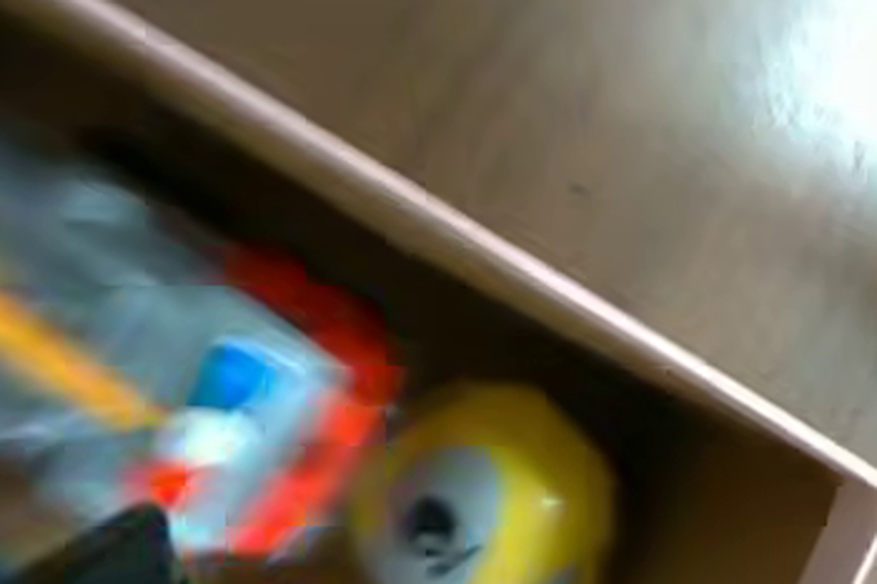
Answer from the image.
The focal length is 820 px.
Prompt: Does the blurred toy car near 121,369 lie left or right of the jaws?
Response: left

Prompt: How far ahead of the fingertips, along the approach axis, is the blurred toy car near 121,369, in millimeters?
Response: 31

